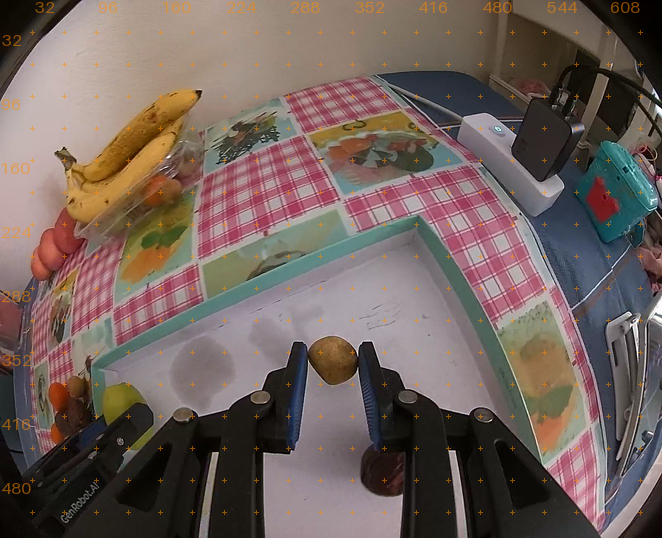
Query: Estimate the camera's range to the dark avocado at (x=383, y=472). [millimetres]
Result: 94
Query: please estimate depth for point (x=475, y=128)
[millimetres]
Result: 177
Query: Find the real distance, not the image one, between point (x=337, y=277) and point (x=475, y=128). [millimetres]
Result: 195
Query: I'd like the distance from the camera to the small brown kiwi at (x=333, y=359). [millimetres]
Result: 118
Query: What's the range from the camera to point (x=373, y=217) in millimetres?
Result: 175
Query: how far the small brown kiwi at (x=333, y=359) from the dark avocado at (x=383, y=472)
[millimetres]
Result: 63
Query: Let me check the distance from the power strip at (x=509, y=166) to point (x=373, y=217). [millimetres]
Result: 138
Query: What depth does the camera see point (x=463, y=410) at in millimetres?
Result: 122
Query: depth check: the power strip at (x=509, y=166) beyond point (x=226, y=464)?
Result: Yes
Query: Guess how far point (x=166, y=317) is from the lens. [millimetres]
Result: 176
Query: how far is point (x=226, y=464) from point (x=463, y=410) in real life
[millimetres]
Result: 132
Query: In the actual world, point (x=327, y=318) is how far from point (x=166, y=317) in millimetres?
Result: 134
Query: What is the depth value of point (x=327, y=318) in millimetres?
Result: 157
